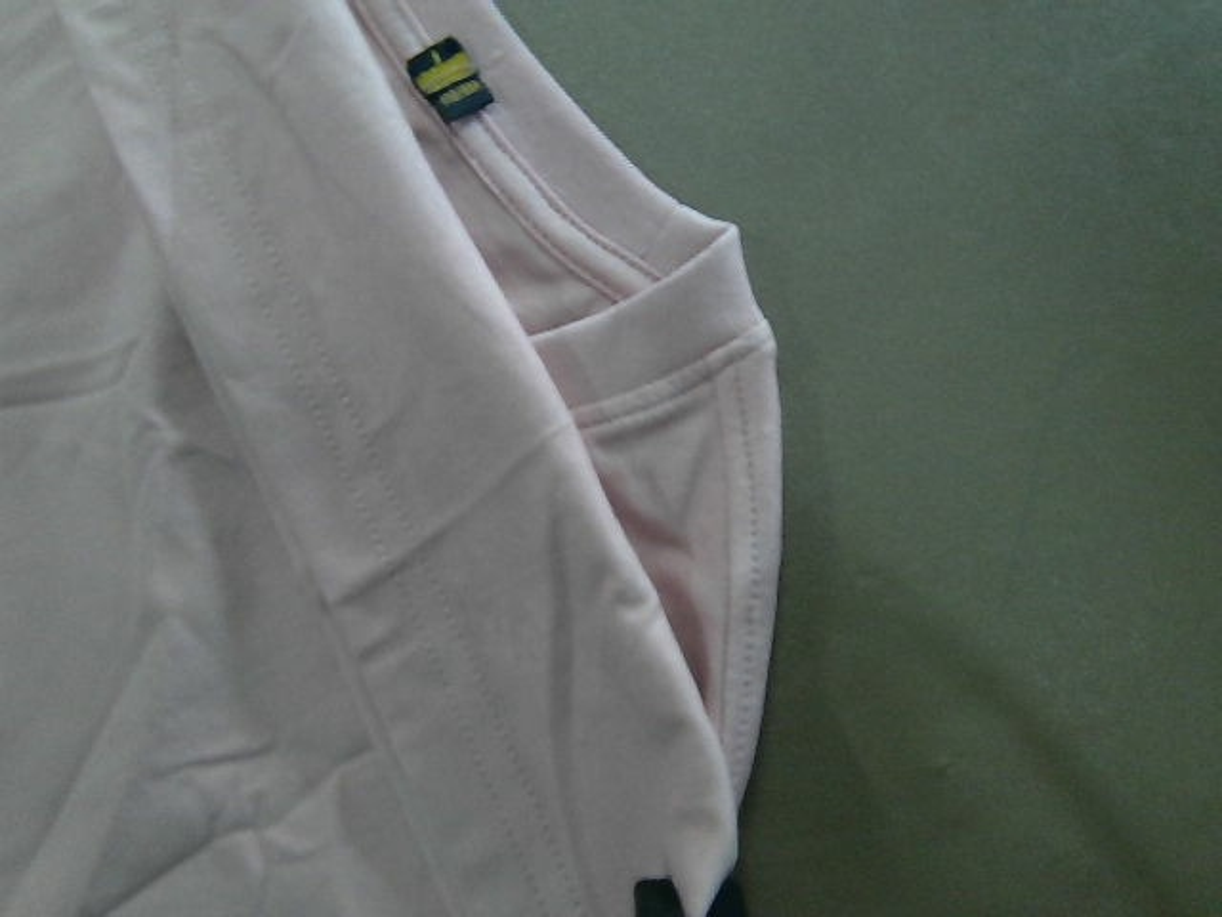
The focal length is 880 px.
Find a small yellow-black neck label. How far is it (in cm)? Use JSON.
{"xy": [451, 79], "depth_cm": 17.9}
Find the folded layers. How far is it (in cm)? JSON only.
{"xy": [631, 726], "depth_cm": 15.9}
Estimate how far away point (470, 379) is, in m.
0.17
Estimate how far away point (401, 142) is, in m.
0.17
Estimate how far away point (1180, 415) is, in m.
0.17
